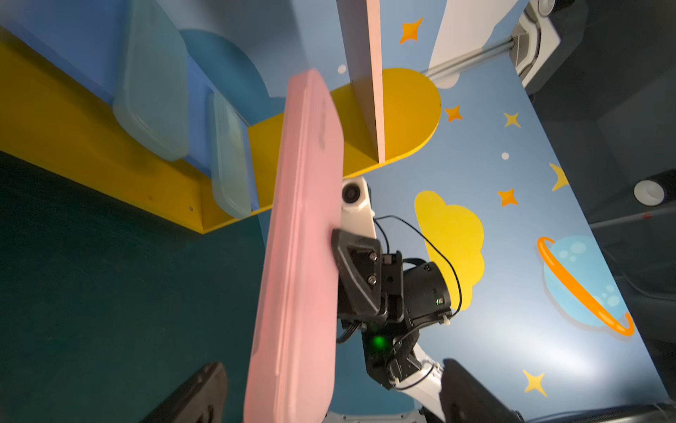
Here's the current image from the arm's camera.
how far the pink case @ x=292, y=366 from gripper fingers
(in centimeters)
=> 2.7 cm
